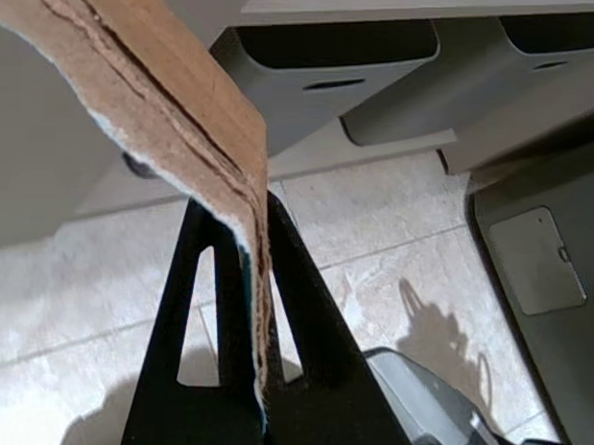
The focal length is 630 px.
- direct distance point <446, 213>–point <451, 166> (inches): 3.8
- farther object (point <81, 223> | point <451, 166>): point <451, 166>
- point <446, 213> distance to camera (inches): 45.3
- point <537, 195> depth from viewpoint (inches): 42.1
